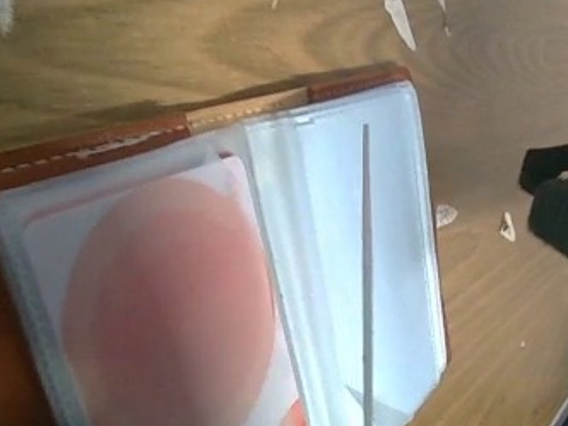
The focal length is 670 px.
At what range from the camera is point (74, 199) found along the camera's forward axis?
11.2 cm

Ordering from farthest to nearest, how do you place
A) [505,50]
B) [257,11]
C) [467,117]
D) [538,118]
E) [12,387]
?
[538,118] > [505,50] > [467,117] > [257,11] > [12,387]

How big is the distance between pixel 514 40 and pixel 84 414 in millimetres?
265

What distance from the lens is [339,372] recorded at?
0.564 feet

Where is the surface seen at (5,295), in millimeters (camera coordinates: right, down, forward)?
(-42, 13, 106)

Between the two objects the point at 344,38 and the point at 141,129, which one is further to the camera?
the point at 344,38

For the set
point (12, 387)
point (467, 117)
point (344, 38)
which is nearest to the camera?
point (12, 387)

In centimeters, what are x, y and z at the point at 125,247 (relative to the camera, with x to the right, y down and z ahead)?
(-2.7, 0.6, 11.8)

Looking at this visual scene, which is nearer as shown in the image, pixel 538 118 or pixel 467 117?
pixel 467 117

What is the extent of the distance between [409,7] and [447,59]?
0.102 ft

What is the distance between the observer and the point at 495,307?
0.284 metres

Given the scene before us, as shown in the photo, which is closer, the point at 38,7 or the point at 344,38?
the point at 38,7

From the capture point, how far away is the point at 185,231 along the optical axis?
129 millimetres

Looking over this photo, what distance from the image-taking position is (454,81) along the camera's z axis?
0.829 ft

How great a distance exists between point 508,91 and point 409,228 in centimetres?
13.2

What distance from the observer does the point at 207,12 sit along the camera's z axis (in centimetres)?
15.4

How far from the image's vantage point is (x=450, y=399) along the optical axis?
0.810 feet

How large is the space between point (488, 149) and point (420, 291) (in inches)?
3.98

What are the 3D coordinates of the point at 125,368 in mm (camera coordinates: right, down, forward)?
(-27, 27, 116)

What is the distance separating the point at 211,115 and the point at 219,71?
12 millimetres

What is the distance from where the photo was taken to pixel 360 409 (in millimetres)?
177

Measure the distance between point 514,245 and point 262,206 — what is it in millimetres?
187

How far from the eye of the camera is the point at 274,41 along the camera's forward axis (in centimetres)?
17.1
